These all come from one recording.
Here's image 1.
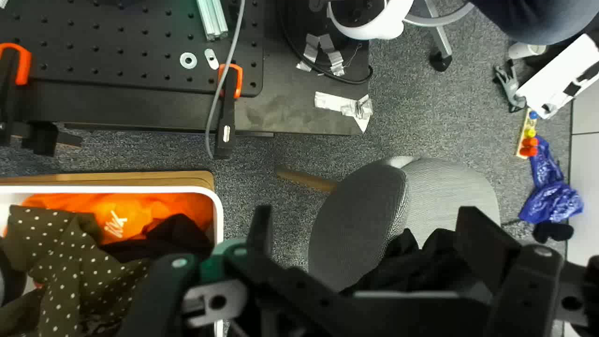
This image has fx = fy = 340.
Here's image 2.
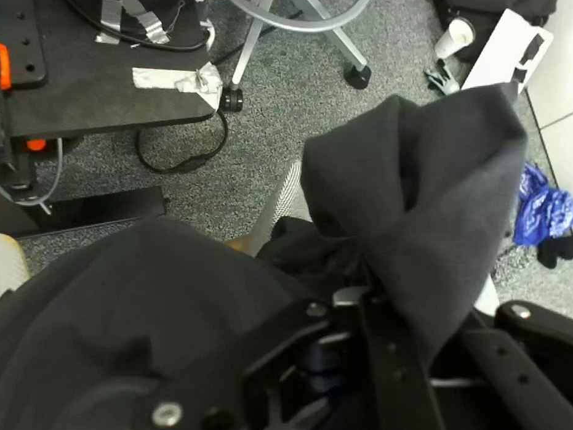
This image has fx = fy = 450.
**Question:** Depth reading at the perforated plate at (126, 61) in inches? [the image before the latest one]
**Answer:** 15.8 in or so.

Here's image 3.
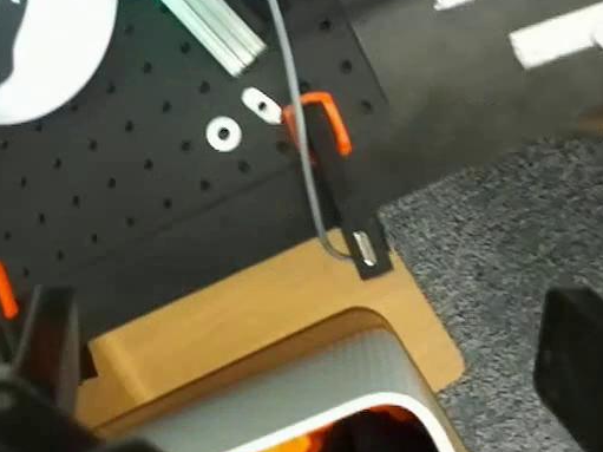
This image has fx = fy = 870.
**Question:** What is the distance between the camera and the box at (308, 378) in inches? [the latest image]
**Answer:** Looks like 20.2 in.

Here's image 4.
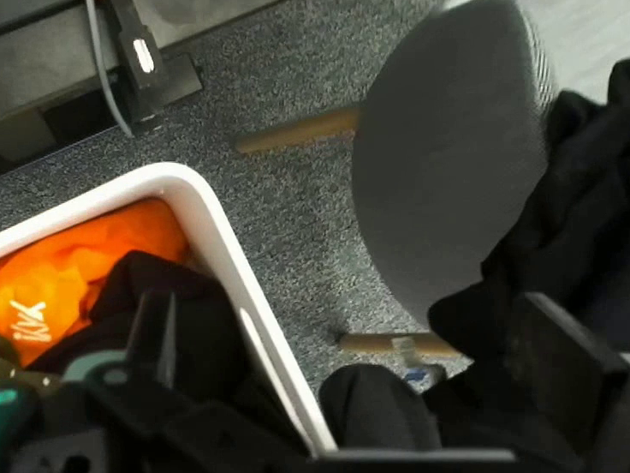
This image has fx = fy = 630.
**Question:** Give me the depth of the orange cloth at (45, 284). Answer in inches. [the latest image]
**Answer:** It's about 14.3 in away.

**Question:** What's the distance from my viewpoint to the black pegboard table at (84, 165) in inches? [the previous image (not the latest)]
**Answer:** About 20.3 in.

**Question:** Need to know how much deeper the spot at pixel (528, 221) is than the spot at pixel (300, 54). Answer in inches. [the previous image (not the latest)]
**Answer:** About 30.2 in.

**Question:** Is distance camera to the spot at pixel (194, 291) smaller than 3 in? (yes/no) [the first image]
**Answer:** No

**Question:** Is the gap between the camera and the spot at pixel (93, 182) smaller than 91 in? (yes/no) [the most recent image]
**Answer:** Yes

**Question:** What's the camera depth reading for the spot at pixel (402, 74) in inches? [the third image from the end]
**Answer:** The spot at pixel (402, 74) sits about 61.0 in away.

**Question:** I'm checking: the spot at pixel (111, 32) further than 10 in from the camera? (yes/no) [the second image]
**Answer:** Yes

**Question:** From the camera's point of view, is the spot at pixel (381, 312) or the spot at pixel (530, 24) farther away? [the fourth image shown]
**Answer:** The spot at pixel (381, 312) is farther.

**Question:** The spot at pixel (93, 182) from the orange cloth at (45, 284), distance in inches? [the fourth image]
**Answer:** Approximately 30.5 in.

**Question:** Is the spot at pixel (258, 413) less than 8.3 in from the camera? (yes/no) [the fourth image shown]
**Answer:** No

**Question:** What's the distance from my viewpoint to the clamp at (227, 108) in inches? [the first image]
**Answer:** It's roughly 15.9 in from the lens.

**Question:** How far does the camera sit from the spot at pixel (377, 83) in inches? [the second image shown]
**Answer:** The depth is 59.3 in.

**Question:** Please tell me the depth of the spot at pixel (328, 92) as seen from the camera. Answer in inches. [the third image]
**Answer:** The depth is 19.7 in.

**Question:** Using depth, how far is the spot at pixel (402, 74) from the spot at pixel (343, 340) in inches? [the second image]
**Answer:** My estimate is 61.8 in.

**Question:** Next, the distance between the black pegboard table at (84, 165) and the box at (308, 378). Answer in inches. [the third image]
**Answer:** They're about 7.2 in apart.

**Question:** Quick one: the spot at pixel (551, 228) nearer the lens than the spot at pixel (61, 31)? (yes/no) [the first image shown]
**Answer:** No

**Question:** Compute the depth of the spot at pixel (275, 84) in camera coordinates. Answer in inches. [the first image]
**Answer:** Estimated at 17.7 in.

